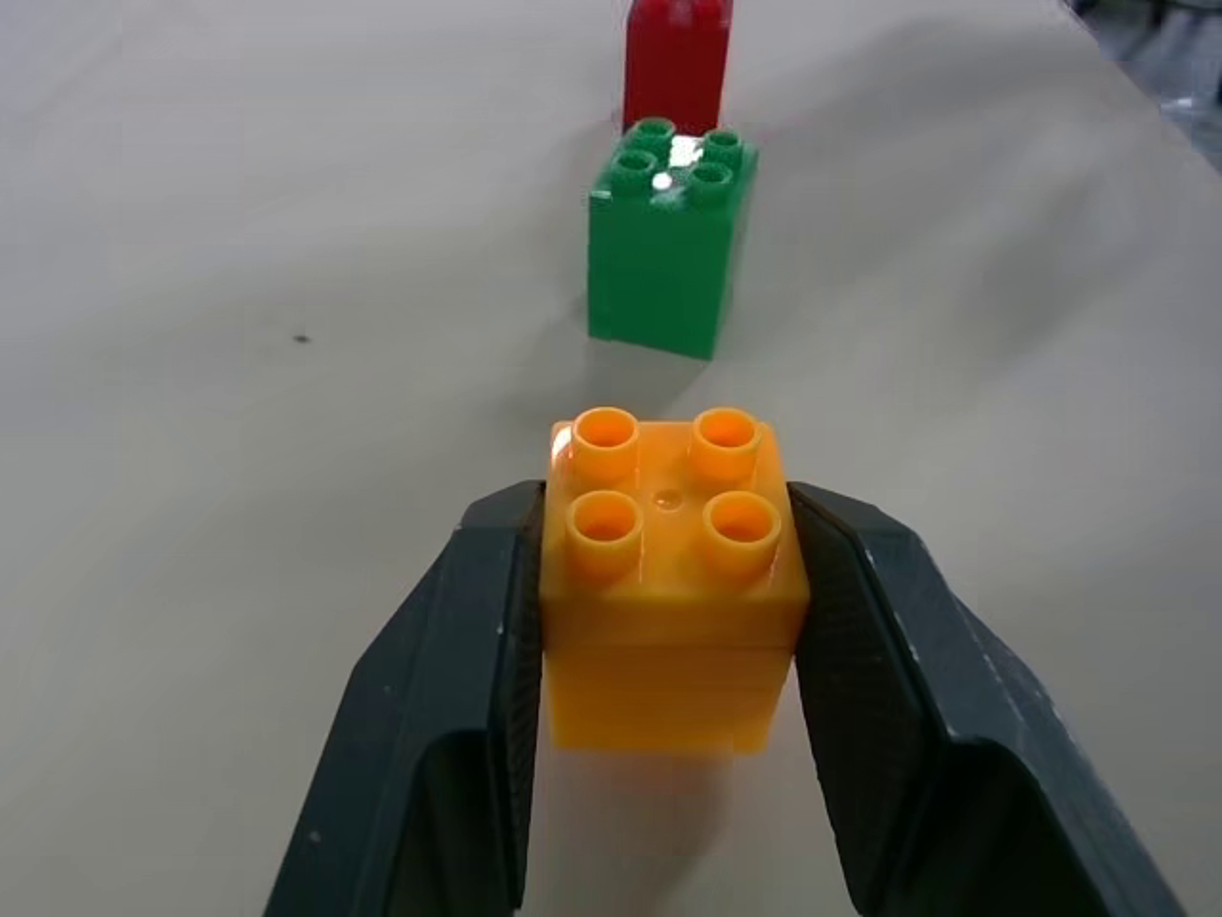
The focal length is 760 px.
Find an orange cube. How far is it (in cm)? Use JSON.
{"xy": [671, 583], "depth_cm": 8.4}
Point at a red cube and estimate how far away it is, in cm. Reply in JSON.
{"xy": [678, 62], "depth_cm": 21.0}
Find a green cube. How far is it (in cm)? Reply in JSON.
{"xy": [671, 239], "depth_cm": 15.6}
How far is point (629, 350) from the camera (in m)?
0.175
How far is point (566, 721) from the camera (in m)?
0.104
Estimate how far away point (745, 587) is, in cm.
8.4
